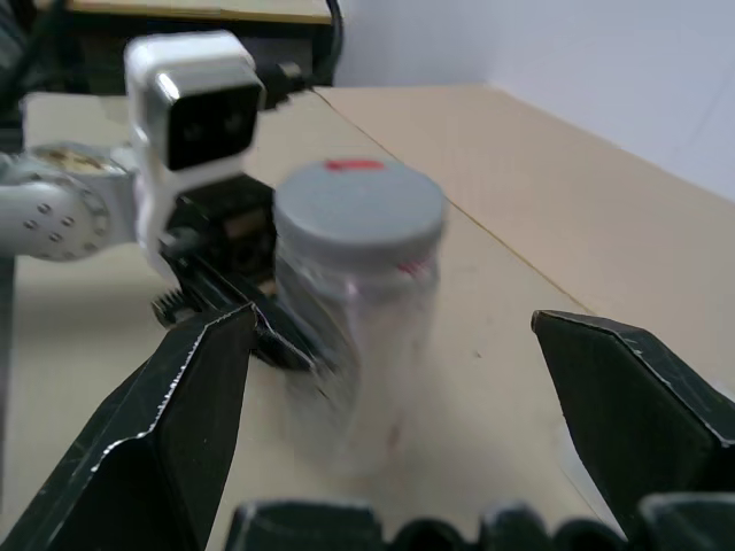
I'm wondering whether the grey lid is less wide than 0.026m. Reply YES or NO.
NO
Guess how far the grey lid is from the lens. In metres, please. Use a full sentence.
The estimated depth of the grey lid from the camera is 0.122m.
